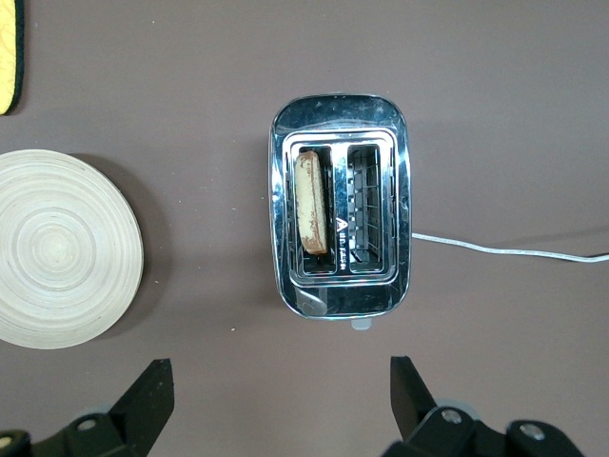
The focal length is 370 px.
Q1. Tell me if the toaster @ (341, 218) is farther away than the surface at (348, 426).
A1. No.

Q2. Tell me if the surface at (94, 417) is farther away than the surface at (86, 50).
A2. No.

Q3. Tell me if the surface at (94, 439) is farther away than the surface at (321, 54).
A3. No.

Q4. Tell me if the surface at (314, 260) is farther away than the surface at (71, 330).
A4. No.

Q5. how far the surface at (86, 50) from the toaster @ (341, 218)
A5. 483 millimeters.

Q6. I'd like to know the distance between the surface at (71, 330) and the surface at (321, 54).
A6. 578 millimeters.

